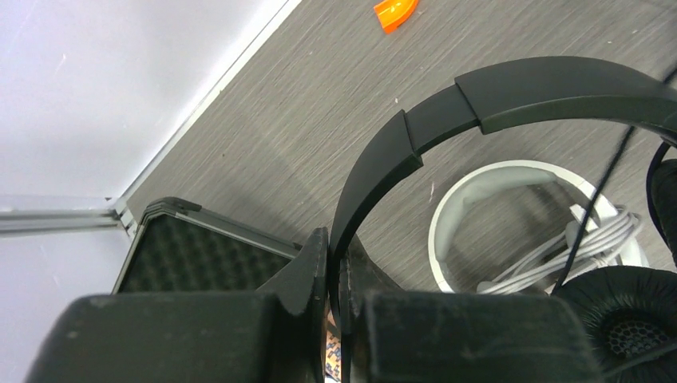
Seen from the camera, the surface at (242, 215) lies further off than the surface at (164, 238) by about 16 centimetres.
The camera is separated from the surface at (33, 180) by 50 centimetres.
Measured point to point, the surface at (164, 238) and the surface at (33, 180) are 30 centimetres apart.
